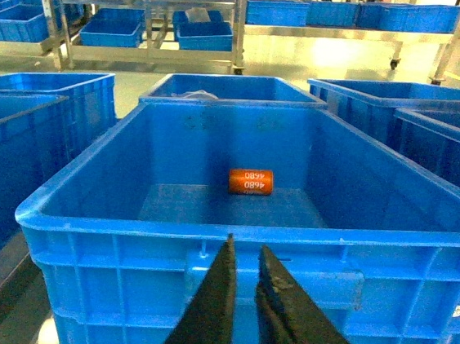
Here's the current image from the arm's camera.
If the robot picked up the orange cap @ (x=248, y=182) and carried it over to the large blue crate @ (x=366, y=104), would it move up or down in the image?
Up
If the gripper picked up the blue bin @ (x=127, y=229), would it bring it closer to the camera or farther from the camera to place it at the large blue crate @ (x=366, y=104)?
Farther
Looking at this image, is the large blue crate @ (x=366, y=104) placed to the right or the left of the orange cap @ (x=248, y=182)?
Right
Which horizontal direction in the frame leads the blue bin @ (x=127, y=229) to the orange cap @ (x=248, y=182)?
Right
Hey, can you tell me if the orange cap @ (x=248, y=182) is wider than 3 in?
No
